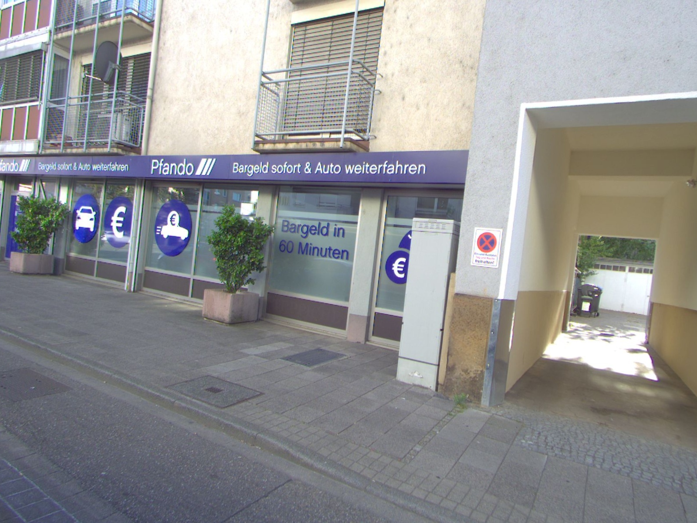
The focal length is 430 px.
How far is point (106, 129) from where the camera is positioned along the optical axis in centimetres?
1002

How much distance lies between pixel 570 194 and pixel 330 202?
18.6 ft

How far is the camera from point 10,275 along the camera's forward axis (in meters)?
10.7

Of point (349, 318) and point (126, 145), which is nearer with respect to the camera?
point (349, 318)

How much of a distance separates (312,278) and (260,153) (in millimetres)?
2873

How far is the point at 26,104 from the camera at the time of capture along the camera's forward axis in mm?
11775

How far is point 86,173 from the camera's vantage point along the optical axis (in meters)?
10.4

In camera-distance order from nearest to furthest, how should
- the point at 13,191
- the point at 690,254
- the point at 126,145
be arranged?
the point at 690,254 → the point at 126,145 → the point at 13,191

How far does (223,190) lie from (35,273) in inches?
206

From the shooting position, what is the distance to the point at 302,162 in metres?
7.09

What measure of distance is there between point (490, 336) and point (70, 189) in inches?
458

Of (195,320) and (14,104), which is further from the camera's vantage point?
(14,104)

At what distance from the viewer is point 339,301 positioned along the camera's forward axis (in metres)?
7.21

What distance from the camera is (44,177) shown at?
39.1 feet

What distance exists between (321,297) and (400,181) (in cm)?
251

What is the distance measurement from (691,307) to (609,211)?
677 cm

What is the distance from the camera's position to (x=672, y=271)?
9.23 metres

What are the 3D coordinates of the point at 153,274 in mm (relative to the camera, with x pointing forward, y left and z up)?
(9808, 4305, -293)

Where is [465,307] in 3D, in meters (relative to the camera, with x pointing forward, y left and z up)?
(4.60, -1.27, -0.48)

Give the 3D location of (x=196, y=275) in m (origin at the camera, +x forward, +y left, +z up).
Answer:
(9.13, 3.14, -0.28)

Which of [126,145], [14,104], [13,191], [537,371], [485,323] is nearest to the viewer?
[485,323]

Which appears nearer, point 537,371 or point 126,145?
point 537,371

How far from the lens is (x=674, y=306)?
8.43 m
